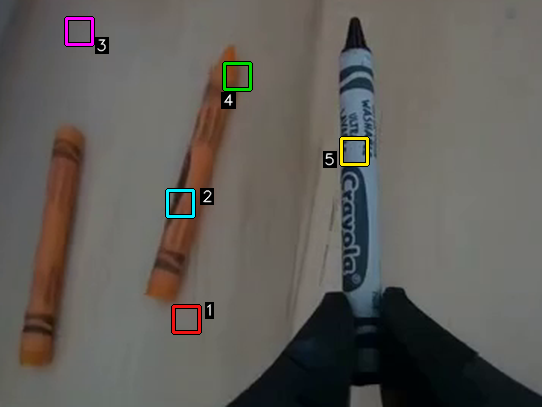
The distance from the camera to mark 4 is 17.8 centimetres.
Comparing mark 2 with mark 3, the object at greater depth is mark 3.
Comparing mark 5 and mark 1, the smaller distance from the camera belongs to mark 5.
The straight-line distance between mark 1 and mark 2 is 3.6 centimetres.
